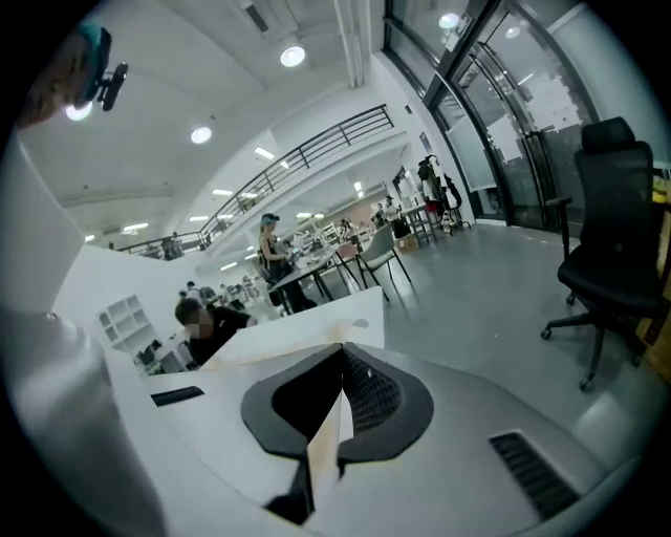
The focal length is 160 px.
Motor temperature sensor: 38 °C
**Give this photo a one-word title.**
Workspace

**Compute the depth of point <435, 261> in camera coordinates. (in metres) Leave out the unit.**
2.2

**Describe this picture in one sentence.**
A fisheye view shows a bright, open indoor workspace with people, tables and chairs, a railed upper level and tall glass doors.

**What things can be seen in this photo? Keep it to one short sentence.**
There are people, desks, chairs, white shelves, ceiling lights, a railing and glass doors.

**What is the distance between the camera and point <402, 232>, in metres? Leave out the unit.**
3.5

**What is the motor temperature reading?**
38 °C

